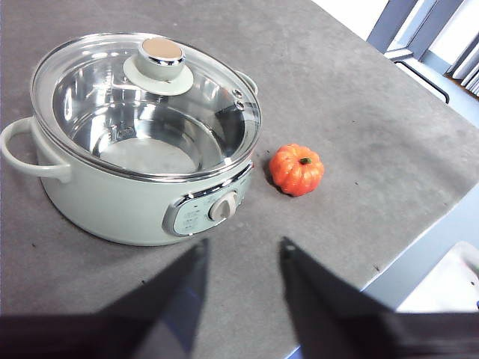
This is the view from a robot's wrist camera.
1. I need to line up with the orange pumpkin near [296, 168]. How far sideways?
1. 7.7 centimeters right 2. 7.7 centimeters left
1
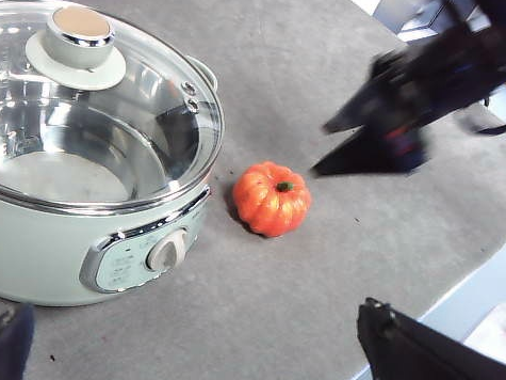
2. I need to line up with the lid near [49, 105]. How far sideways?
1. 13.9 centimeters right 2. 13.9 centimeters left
2
